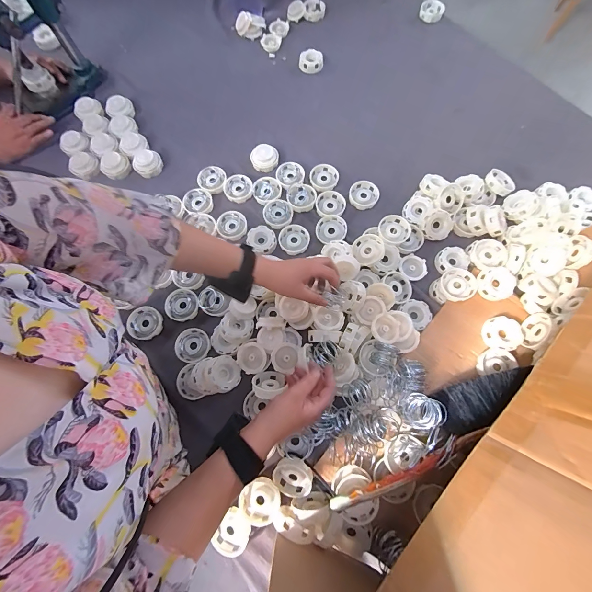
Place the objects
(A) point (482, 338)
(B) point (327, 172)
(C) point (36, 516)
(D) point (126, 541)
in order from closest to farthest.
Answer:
1. (C) point (36, 516)
2. (D) point (126, 541)
3. (A) point (482, 338)
4. (B) point (327, 172)

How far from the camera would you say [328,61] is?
2.549ft

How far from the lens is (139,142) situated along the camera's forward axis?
68.1 centimetres

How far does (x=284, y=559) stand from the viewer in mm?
373

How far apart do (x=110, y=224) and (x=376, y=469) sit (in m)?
0.479

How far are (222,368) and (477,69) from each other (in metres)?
0.897

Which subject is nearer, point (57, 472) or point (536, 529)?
point (57, 472)

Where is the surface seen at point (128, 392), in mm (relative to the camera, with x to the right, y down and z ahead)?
(-150, 86, 274)

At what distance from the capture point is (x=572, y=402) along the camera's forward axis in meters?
0.294

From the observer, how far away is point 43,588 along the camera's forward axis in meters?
0.168

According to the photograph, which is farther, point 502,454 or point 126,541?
point 502,454

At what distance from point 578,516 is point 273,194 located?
2.020 feet

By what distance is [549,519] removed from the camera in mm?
238

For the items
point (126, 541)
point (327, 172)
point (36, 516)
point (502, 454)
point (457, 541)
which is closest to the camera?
point (36, 516)

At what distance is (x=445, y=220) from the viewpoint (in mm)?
589

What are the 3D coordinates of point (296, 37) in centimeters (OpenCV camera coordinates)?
(0.2, -64.9, 77.0)

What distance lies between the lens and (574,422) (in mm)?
280

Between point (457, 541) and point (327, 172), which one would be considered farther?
point (327, 172)

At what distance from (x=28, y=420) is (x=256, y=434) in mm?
219

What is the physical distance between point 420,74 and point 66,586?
3.386 ft

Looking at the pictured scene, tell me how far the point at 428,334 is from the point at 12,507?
544mm

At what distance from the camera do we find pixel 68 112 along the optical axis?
71.6 centimetres

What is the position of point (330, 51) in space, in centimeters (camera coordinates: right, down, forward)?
(8.6, -61.9, 77.4)
